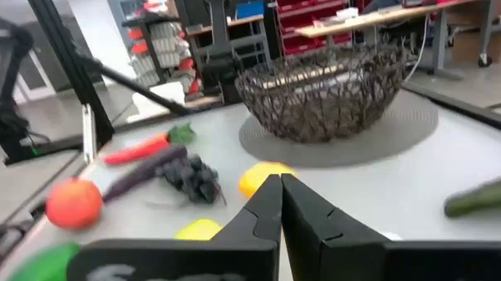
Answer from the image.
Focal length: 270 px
lateral correction for the basket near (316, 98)	Right.
fingertip plane to the basket	281 mm.
the cucumber near (494, 195) distance along gripper axis	124 mm.
the cucumber near (494, 195) up/down offset (gripper frame)	Down 86 mm.
the cucumber near (494, 195) lateral side relative to the gripper	Right.
